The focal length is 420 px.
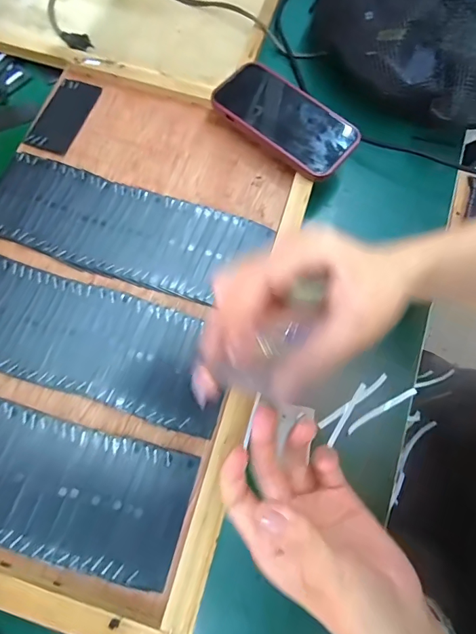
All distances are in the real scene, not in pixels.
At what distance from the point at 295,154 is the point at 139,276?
0.628ft

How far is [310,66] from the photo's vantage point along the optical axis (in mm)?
476

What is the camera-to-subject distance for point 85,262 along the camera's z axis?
0.392 metres

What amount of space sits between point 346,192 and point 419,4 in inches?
7.75

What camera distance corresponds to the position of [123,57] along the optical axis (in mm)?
491

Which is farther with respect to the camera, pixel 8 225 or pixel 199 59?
pixel 199 59

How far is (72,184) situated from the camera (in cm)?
40.9

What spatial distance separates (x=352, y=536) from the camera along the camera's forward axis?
0.276 meters

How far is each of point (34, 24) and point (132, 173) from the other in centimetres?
28.6

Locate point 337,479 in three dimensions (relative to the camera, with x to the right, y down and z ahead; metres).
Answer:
(0.066, 0.106, 0.294)

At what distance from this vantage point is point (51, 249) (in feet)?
1.295

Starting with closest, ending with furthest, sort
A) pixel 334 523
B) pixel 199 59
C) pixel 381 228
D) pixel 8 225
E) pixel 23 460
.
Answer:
pixel 334 523, pixel 23 460, pixel 8 225, pixel 381 228, pixel 199 59

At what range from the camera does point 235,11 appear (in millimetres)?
487

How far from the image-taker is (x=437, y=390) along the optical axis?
552 mm

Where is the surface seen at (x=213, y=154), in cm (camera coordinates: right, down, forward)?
(-2.6, -17.4, 42.9)

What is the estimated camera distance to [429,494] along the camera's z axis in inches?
19.74

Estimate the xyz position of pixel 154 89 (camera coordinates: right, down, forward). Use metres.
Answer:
(-0.093, -0.253, 0.440)

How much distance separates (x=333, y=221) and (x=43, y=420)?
1.091 ft

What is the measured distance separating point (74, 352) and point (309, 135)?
30.1 centimetres

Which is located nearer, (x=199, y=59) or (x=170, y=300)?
(x=170, y=300)

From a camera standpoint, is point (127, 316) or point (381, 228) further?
point (381, 228)

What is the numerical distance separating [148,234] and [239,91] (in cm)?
18.0

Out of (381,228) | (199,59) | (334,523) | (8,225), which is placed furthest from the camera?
(199,59)
